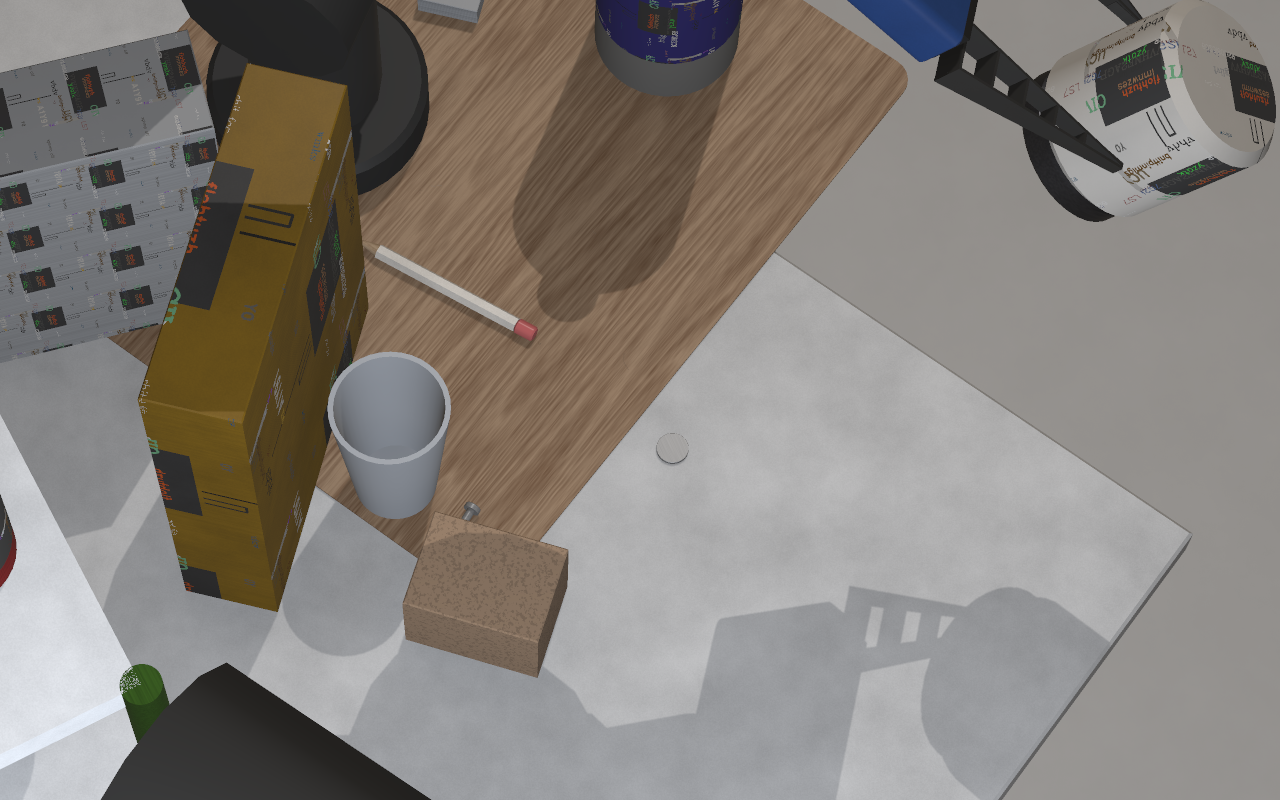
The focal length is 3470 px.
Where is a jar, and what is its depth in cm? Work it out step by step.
Location: (1157, 111)
Edges: (1033, 166), (1263, 61)
Size in the image = √((1263 - 1033)² + (166 - 61)²) = 253 px
Physical size ≈ 12.6 cm
Distance = focal length · physical size / size in the image = 3470 · 12.6 / 253 = 172.8 cm
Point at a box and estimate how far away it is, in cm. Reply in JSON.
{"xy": [258, 337], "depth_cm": 172.8}
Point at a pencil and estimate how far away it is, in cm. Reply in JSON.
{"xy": [452, 290], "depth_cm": 203.0}
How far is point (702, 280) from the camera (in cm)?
204.7
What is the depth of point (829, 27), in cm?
211.9
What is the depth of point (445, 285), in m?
2.031
